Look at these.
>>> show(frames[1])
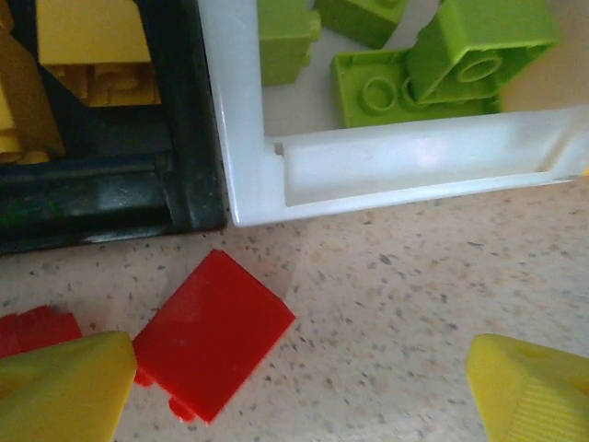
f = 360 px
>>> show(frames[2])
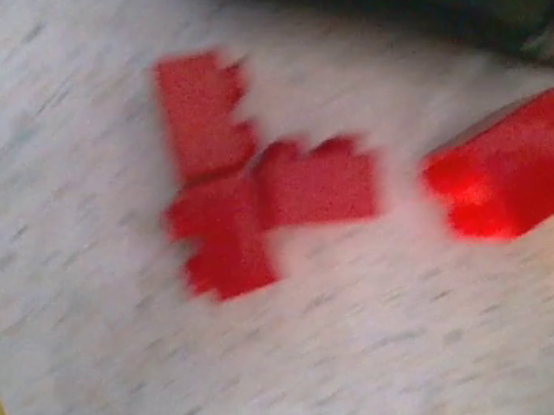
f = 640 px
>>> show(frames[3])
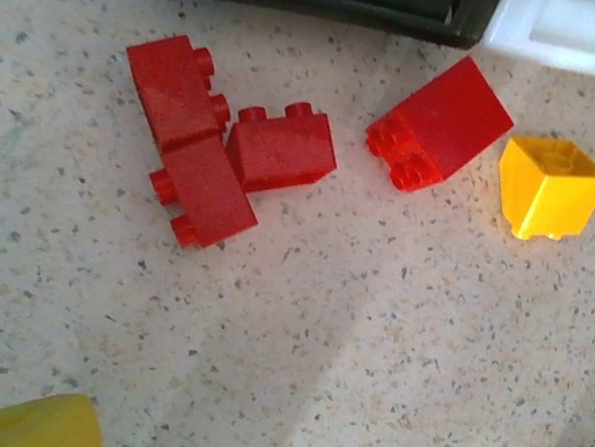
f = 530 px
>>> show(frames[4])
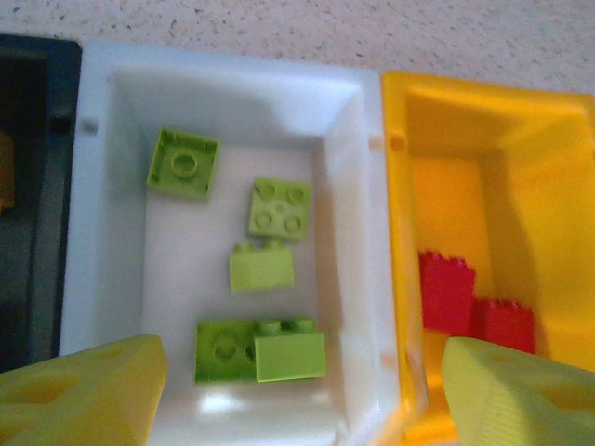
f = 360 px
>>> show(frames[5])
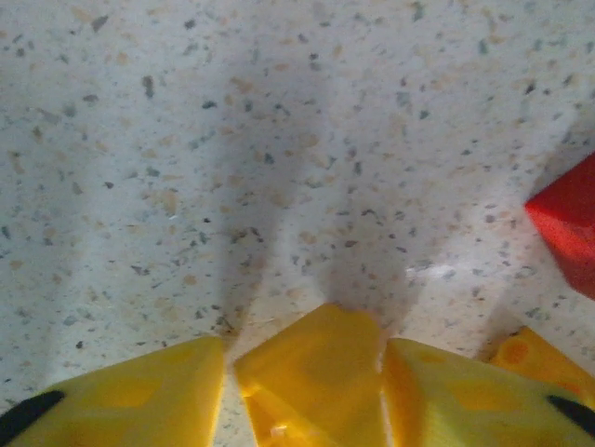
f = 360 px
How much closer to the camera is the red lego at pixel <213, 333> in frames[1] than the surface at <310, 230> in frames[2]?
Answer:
10.1 cm
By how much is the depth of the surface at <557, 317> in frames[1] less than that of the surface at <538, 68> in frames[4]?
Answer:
13.2 cm
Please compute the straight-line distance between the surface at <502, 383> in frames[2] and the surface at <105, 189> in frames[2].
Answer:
14.3 cm
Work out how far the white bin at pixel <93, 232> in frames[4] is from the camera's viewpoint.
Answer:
12.6 cm
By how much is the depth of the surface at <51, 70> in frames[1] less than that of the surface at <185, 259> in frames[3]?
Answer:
9.0 cm
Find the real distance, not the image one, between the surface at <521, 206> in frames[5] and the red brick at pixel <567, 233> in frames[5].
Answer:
1.2 cm
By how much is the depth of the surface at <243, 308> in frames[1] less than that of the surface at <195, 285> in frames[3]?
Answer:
9.2 cm
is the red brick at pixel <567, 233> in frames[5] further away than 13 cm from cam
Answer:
no
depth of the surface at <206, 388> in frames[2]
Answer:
19.5 cm
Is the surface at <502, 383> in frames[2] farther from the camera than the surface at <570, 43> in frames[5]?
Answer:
yes
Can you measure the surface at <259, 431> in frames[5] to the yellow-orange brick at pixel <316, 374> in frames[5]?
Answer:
2.1 cm
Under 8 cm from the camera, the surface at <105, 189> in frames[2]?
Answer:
no
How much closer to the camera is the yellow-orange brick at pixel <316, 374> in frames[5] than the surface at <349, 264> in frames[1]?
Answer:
6.2 cm
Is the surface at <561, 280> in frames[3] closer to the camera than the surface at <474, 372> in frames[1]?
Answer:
no
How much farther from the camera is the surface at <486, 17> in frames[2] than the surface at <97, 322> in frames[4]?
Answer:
5.1 cm
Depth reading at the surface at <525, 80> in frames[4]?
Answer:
27.8 cm
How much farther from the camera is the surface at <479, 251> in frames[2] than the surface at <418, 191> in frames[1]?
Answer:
9.7 cm
